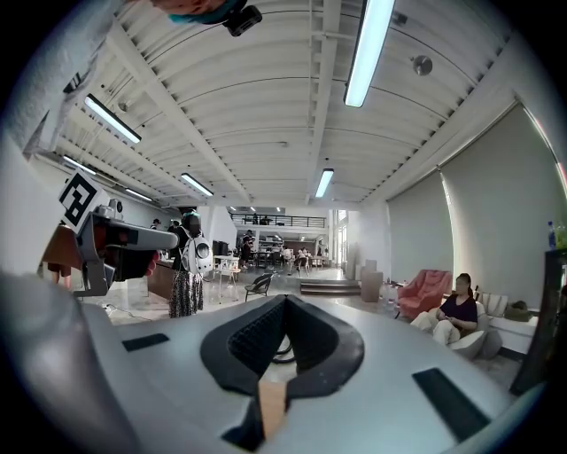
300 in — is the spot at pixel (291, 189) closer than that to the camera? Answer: yes
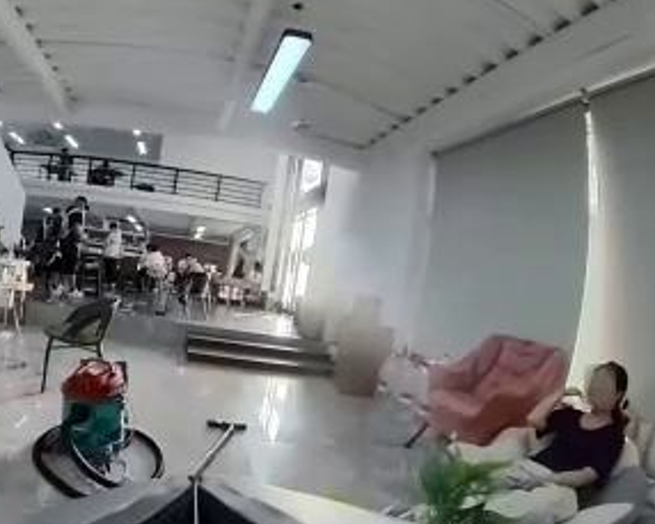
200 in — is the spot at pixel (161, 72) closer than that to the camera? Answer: yes
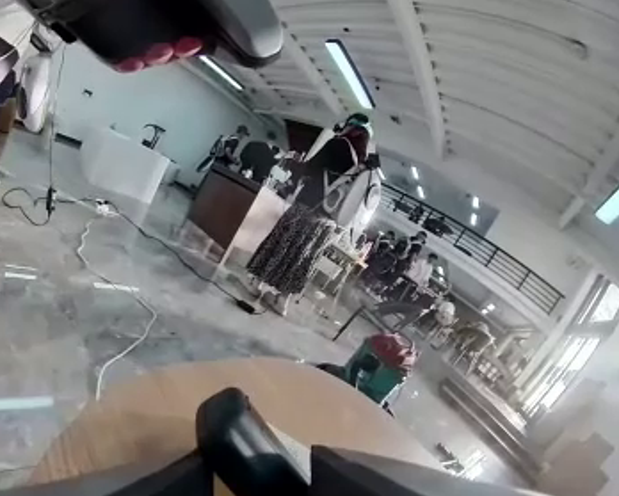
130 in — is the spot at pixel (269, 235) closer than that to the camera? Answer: yes
